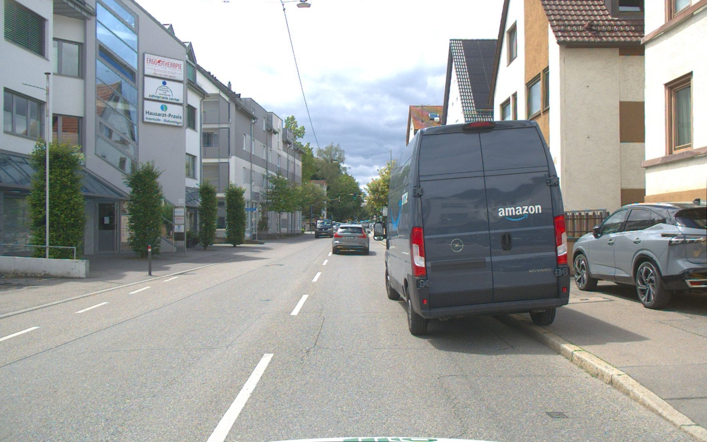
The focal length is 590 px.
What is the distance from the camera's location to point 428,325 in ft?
26.1

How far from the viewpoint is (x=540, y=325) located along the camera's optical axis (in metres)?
8.36

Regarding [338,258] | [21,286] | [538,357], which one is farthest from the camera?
[338,258]

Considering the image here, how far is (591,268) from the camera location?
11.6 meters

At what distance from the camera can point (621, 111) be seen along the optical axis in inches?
805

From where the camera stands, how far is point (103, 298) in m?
13.5

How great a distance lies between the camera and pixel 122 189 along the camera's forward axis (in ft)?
91.3

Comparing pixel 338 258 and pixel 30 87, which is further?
pixel 338 258

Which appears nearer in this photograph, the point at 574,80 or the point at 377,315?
the point at 377,315

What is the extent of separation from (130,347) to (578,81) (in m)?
17.5

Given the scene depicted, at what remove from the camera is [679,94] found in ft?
44.3

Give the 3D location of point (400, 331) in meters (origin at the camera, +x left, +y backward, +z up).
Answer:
(-0.59, -8.63, -1.58)

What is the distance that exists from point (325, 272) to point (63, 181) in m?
8.75

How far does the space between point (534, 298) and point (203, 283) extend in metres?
11.0

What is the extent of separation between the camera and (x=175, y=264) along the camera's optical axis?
2327cm

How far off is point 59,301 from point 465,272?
361 inches

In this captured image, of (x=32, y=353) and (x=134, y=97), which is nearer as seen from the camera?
(x=32, y=353)

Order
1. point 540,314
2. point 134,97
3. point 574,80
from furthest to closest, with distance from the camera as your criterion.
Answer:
point 134,97
point 574,80
point 540,314

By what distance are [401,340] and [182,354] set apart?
2.82 metres

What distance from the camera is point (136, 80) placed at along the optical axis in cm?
2836

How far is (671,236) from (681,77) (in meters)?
5.84

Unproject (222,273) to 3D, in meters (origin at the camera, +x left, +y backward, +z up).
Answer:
(4.55, -19.77, -1.78)

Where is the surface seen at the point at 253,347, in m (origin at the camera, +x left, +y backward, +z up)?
(1.35, -7.56, -1.58)
